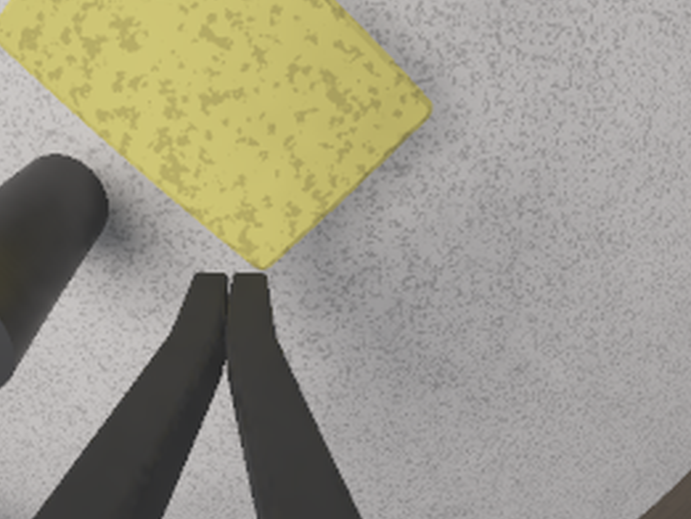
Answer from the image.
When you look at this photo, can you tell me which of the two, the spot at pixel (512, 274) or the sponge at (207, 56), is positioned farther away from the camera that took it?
the spot at pixel (512, 274)
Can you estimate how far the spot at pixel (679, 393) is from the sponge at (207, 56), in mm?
around 318 millimeters
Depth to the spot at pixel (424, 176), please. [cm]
around 15.8 centimeters
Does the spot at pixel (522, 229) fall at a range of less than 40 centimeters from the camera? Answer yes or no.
yes
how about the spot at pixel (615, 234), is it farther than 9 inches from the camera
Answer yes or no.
no
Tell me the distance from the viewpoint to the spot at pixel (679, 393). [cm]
around 25.7 centimeters
